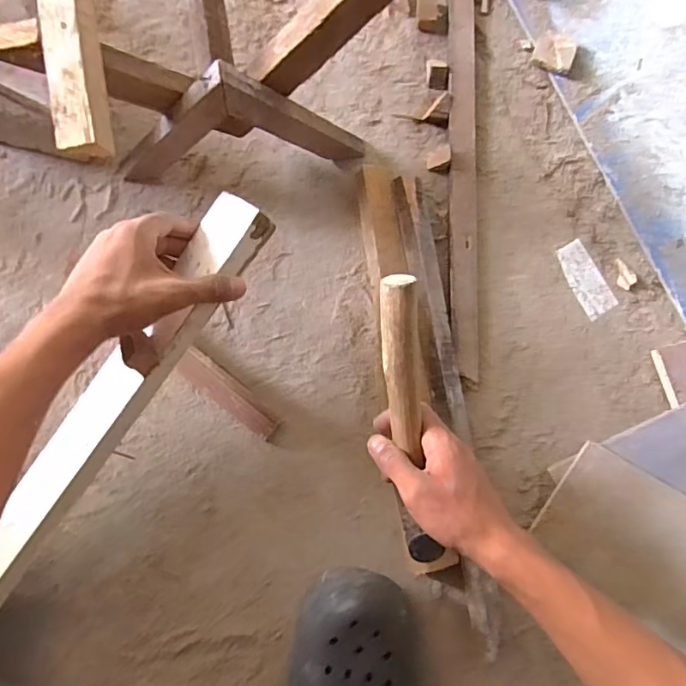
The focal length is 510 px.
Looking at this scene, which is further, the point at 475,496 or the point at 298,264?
the point at 298,264

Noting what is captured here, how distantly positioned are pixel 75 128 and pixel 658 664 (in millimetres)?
538

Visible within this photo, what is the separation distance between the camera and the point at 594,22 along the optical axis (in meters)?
0.640

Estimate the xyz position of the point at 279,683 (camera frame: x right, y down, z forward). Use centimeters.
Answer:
(-6.3, 33.9, 48.7)

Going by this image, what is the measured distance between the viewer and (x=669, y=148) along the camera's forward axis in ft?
2.002

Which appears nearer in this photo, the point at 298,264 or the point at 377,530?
the point at 377,530

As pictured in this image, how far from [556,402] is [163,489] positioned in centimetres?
43.0

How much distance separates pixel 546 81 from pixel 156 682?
2.563ft

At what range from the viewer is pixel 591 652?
319mm

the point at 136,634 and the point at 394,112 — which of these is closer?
the point at 136,634

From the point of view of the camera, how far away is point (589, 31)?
638 millimetres

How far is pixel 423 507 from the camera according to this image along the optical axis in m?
0.364

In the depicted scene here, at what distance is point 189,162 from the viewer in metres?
0.585

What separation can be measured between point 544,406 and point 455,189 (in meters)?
0.262

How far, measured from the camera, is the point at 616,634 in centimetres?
31.0

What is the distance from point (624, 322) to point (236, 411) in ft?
1.455

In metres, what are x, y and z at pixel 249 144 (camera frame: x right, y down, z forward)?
(-0.106, -0.223, 0.596)

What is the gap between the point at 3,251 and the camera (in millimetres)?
554

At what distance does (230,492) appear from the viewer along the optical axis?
1.712ft

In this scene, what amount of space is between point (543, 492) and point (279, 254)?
1.261 feet

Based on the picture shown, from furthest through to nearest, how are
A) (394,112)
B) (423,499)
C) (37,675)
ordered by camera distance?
(394,112) > (37,675) > (423,499)

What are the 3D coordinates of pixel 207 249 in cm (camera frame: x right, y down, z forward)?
(-11.4, -7.8, 44.0)

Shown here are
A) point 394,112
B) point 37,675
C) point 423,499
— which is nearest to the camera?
point 423,499
